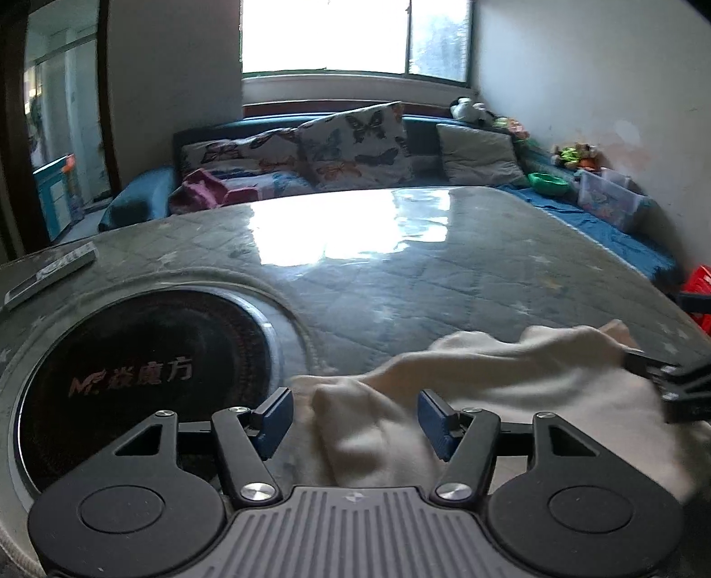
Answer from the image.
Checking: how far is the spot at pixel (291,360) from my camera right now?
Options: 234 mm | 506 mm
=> 234 mm
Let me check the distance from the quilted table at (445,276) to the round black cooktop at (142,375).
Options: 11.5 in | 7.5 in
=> 11.5 in
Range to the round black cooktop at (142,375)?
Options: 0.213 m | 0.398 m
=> 0.213 m
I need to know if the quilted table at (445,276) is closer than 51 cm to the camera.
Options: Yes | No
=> Yes
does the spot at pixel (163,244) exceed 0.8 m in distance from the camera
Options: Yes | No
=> No
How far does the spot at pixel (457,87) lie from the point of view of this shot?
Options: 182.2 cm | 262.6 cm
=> 262.6 cm
